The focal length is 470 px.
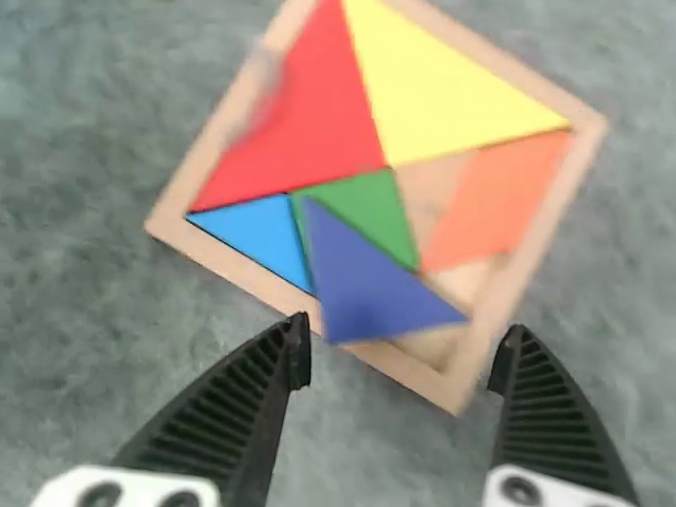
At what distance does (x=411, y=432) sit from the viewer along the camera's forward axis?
16.8cm

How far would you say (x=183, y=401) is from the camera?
91mm

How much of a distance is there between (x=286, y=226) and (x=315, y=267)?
0.02 meters

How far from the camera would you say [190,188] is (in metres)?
0.16

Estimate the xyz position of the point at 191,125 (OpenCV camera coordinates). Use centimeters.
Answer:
(-5.6, -4.6, 17.0)

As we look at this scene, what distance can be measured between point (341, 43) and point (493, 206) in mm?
78

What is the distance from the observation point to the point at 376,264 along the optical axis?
0.16m

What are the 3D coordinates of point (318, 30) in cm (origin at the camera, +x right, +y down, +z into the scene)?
(-1.0, -7.8, 16.7)

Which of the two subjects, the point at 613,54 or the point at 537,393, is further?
the point at 613,54

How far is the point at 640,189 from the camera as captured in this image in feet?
0.60

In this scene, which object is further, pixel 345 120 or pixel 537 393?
pixel 345 120

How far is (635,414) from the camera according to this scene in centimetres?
17.5

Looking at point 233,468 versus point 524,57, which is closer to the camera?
point 233,468

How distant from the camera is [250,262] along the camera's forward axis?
0.16 meters

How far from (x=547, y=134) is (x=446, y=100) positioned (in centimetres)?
3.9

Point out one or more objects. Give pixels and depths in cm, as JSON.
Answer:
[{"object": "square wooden tray", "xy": [523, 269], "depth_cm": 16.7}]

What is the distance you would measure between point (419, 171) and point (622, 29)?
4.12 inches

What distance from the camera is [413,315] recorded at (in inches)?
6.18
